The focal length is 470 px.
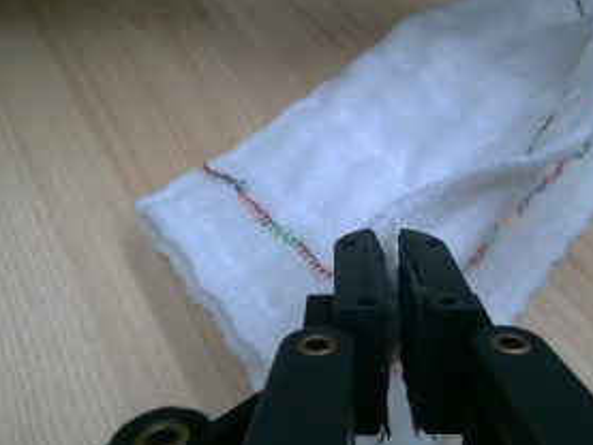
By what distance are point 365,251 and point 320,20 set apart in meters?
0.19

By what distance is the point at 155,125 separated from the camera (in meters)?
0.20

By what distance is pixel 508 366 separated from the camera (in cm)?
6.0

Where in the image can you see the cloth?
[452, 172]

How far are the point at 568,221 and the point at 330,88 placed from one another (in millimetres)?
123

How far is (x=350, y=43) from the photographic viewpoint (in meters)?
0.25

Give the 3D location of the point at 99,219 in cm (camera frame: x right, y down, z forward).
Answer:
(-7.1, -0.1, 17.9)

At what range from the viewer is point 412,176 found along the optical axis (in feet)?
0.61

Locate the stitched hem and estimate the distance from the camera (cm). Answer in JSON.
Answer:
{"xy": [264, 219], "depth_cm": 17.6}

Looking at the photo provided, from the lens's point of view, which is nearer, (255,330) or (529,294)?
(255,330)

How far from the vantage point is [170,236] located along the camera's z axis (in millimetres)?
169

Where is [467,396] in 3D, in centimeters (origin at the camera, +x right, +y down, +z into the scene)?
(2.8, 2.8, 7.2)

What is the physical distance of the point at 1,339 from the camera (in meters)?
0.15

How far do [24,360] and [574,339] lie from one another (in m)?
0.19

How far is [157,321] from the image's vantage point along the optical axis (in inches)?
6.32

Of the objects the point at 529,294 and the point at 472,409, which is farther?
the point at 529,294

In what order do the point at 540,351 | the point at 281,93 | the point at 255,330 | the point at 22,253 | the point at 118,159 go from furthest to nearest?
1. the point at 281,93
2. the point at 118,159
3. the point at 22,253
4. the point at 255,330
5. the point at 540,351

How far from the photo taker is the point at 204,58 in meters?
0.23

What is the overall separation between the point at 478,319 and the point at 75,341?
0.13 meters
